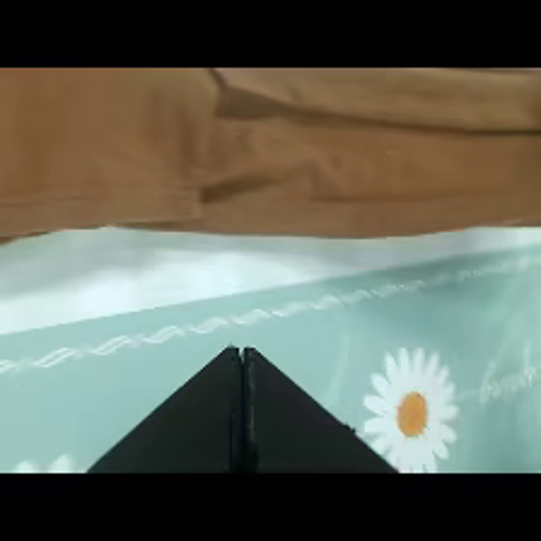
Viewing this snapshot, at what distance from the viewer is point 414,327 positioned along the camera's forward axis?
1.681ft

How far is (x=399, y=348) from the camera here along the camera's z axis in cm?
50.0

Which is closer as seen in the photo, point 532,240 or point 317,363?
point 317,363

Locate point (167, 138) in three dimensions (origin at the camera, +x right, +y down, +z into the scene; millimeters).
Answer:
(-56, -95, 389)

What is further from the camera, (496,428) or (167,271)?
(496,428)

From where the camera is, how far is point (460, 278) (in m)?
0.55

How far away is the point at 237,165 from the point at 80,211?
0.12m

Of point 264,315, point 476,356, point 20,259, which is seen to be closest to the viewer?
point 20,259

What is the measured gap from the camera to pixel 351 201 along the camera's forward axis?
0.47m

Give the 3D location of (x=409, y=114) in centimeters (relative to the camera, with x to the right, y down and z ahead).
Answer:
(13.8, -14.6, 51.0)

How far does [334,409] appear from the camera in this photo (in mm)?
455

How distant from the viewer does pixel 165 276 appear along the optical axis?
1.258ft

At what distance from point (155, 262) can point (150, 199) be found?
41mm

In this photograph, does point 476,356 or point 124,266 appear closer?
point 124,266

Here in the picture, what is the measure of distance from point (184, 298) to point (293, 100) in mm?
179

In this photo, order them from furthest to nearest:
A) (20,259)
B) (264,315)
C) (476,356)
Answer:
(476,356), (264,315), (20,259)

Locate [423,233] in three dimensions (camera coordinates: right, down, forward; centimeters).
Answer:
(15.5, -4.2, 52.3)

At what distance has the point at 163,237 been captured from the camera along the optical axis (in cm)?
38.5

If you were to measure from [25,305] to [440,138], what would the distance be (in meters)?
0.39

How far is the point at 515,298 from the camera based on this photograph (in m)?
0.60

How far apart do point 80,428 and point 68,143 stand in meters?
0.17

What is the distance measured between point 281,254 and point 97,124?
161 mm

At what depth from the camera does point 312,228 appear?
0.45 meters
